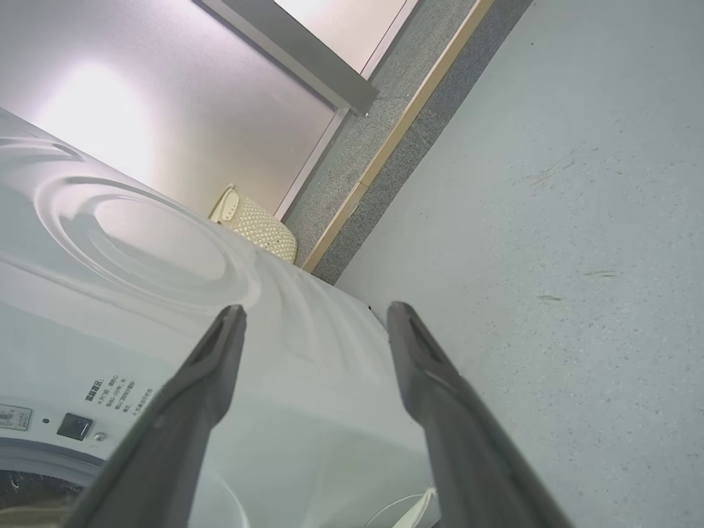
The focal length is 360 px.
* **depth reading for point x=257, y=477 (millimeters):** 343
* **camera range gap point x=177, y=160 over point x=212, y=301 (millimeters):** 711
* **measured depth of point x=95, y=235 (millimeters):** 340
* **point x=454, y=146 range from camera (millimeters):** 918
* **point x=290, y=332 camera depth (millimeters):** 440
